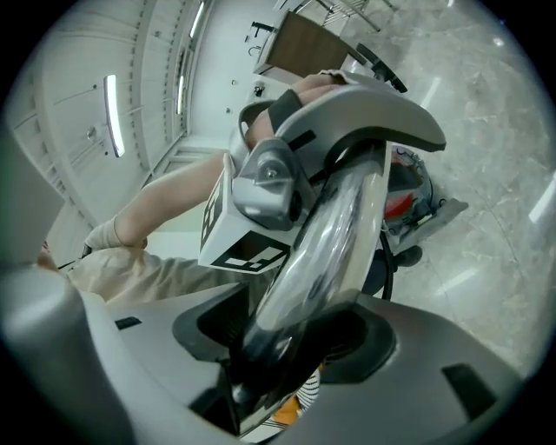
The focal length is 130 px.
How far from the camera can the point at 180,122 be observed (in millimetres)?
3549

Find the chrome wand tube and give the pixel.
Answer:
[327,235]

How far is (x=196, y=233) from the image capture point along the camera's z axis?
80.28 inches

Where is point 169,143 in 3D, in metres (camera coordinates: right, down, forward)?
(-3.503, -2.555, 3.131)

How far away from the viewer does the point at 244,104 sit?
3.993 meters

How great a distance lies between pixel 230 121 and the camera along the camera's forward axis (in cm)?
434.4

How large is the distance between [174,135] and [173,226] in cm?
363.5

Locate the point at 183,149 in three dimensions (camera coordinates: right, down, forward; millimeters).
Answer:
(-3190, -2492, 3516)

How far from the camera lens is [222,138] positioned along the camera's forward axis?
443.2 cm

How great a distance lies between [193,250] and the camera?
183.9 centimetres

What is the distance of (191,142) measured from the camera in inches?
146.38

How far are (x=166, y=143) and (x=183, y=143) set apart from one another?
0.633 metres

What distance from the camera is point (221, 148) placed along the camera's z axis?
12.900 feet
